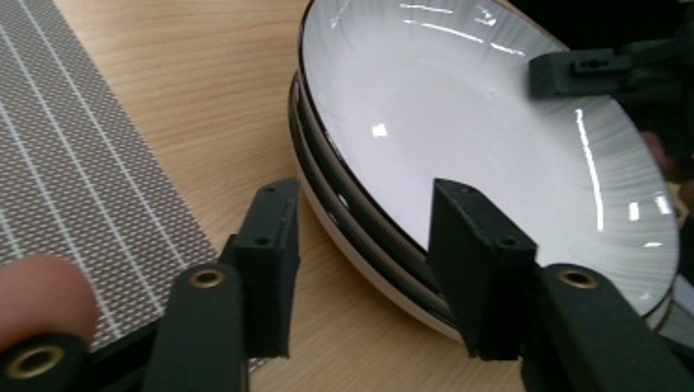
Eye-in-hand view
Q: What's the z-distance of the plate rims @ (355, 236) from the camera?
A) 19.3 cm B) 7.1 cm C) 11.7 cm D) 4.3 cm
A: C
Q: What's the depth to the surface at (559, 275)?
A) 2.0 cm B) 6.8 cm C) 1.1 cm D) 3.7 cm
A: B
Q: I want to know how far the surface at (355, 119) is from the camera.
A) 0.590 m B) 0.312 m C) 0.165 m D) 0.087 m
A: C
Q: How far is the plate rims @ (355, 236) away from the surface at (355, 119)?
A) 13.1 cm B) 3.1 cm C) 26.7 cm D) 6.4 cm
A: D
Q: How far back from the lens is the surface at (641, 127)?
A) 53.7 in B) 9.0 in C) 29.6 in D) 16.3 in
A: B
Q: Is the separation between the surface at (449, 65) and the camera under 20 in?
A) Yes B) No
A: A
